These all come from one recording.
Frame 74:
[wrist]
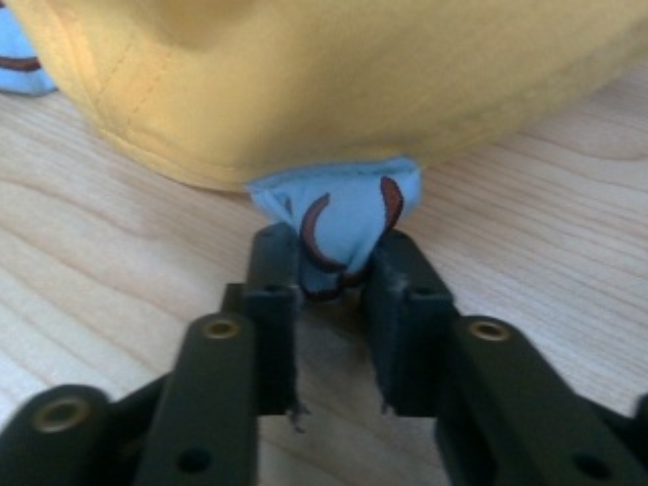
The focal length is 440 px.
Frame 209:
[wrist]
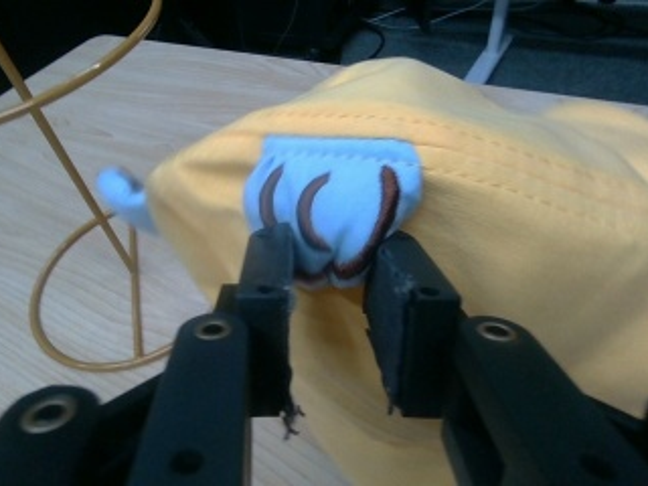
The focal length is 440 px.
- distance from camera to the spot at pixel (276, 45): 160 centimeters
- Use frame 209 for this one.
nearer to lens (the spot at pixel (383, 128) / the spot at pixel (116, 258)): The spot at pixel (383, 128)
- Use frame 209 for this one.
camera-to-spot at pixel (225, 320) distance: 7 centimeters
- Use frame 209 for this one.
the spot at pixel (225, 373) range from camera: 6 centimeters
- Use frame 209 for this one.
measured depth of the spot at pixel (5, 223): 37 centimeters
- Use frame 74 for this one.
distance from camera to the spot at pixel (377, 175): 9 centimeters
